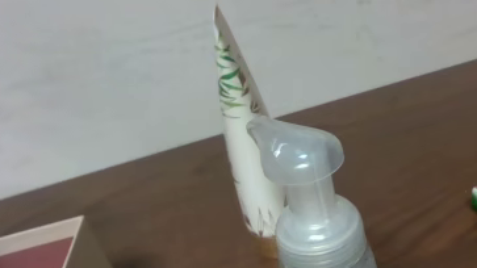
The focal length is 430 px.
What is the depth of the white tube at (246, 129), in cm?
33.7
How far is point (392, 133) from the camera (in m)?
0.522
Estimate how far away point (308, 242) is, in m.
0.181
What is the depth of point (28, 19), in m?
0.504
